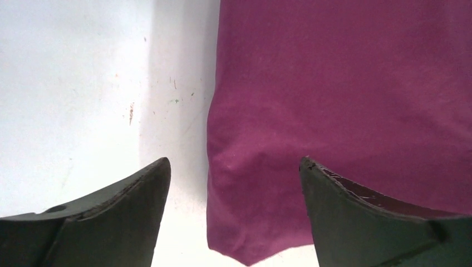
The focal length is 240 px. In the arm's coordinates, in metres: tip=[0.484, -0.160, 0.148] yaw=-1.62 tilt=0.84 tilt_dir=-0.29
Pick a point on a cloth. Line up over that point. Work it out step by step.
Cloth: at (343, 91)
Going straight down, the gripper lands at: (218, 151)
Gap right in the image ≈ 0.128 m
Gap up in the image ≈ 0.053 m
Image right, in the arm's axes = (cos(yaw), sin(yaw)) = (cos(-1.62), sin(-1.62)) = (-0.049, -0.999)
Image up, in the arm's axes = (-sin(yaw), cos(yaw)) = (0.999, -0.049)
Move = gap right × image right + gap up × image up = 0.128 × (-0.049, -0.999) + 0.053 × (0.999, -0.049) = (0.047, -0.130) m
Goal = tip + move = (0.484, -0.160) + (0.047, -0.130) = (0.531, -0.290) m
Distance to move = √(0.047² + (-0.130)²) = 0.138 m
Lined up before the move (within 0.02 m)? 0.138 ≥ 0.02, so no
